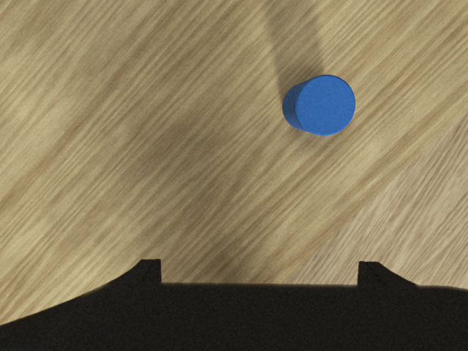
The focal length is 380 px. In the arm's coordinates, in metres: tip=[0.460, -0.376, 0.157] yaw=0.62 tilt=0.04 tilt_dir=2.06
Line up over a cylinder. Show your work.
Cylinder: at (319, 104)
Where the gripper would land: (246, 187)
Error right in the image ~ 0.036 m
Error up in the image ~ 0.057 m
Image right, in the arm's axes = (cos(yaw), sin(yaw)) = (cos(0.62), sin(0.62)) = (0.814, 0.581)
Image up, in the arm's axes = (-sin(yaw), cos(yaw)) = (-0.581, 0.814)
Move = error right * image right + error up * image up = 0.036 * (0.814, 0.581) + 0.057 * (-0.581, 0.814) = (-0.004, 0.067) m
New position = tip + move = (0.460, -0.376) + (-0.004, 0.067) = (0.456, -0.309) m
Length of the move = sqrt((-0.004)**2 + 0.067**2) = 0.067 m
Lined up to begin with (within 0.02 m)? 0.067 >= 0.02, so no
